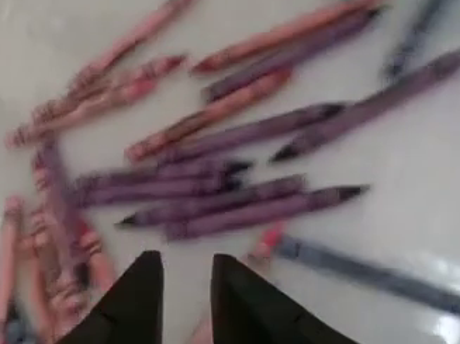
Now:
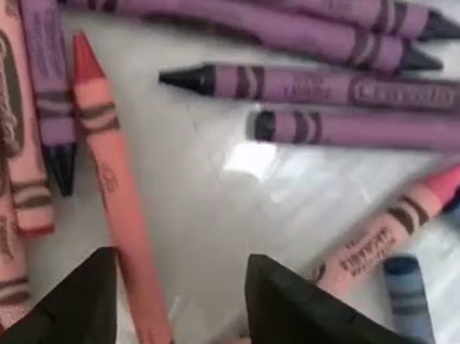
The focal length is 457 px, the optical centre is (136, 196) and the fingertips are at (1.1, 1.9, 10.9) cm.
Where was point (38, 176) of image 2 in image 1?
[71, 280]
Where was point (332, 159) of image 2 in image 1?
[203, 241]
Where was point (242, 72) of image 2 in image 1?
[149, 212]
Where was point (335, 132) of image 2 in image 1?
[197, 227]
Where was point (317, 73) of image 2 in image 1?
[180, 203]
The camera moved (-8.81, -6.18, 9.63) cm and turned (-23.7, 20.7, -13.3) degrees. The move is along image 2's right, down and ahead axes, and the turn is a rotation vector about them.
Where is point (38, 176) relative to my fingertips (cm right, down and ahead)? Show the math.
Same point in image 1: (71, 280)
Lens distortion: small
With the camera's turn undone = (71, 280) rotated by (23.7, -20.7, 13.3) degrees = (-117, 44)
Disparity in x = -117 - 38 = -155 px
Pixels from centre = -117 - 136 = -253 px
Depth = (focal length × move right - pixels from centre × move ahead) / disparity = (457 × (-8.81) - (-253) × 9.63) / (-155) = (-4026.17 - (-2436.39)) / (-155) = -1589.78 / (-155) = 10.3 cm
Right of the camera = (x - centre x) × depth / focal length = (38 - 136) × 10.3 / 457 = -2.2 cm
Down from the camera = (y - centre y) × depth / focal length = (176 - 196) × 10.3 / 457 = -0.5 cm
From the fingertips = (right, down, depth) - fingertips = (-2.2, -0.5, 10.3) - (1.1, 1.9, 10.9) = (-3.3, -2.4, -0.6) cm
If I closed now, would that point be between the fingertips? no
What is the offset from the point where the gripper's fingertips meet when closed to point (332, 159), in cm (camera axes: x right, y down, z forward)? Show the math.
Same point in image 1: (203, 241)
Lens distortion: small
With the camera's turn undone = (203, 241) rotated by (23.7, -20.7, 13.3) degrees = (45, 41)
Disparity in x = 45 - 332 = -287 px
Pixels from centre = 45 - 136 = -91 px
Depth = (focal length × move right - pixels from centre × move ahead) / disparity = (457 × (-8.81) - (-91) × 9.63) / (-287) = (-4026.17 - (-876.33)) / (-287) = -3149.84 / (-287) = 11.0 cm
Right of the camera = (x - centre x) × depth / focal length = (332 - 136) × 11.0 / 457 = 4.7 cm
Down from the camera = (y - centre y) × depth / focal length = (159 - 196) × 11.0 / 457 = -0.9 cm
From the fingertips = (right, down, depth) - fingertips = (4.7, -0.9, 11.0) - (1.1, 1.9, 10.9) = (3.6, -2.8, 0.1) cm
If I closed now, would that point be between the fingertips? no
